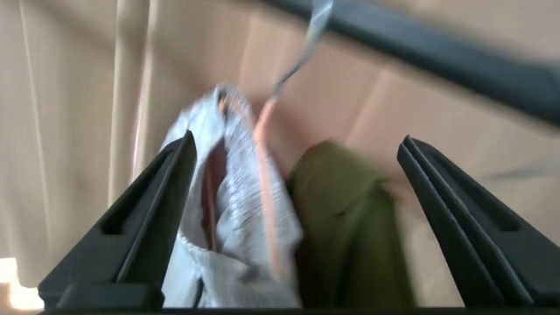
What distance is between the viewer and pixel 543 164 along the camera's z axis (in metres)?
0.245

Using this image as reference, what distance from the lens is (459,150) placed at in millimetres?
263

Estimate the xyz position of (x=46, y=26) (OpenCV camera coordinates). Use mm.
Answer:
(-257, -146, 310)

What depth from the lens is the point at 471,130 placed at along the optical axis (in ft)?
0.827

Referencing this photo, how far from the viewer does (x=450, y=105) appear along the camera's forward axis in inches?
9.70

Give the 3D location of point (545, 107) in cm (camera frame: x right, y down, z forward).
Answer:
(21.5, -4.0, 22.2)

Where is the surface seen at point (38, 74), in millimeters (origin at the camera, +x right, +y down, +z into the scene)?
(-298, -104, 347)

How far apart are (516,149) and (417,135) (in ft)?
0.271

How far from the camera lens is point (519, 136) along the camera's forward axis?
24.2 centimetres

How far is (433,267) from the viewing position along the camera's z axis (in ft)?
1.085

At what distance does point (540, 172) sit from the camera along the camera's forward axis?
0.815ft

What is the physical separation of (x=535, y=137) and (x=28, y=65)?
54.6 centimetres

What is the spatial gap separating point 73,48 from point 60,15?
3.5cm

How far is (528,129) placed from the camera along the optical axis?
23.7 cm

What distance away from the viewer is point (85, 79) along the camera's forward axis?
0.347 m
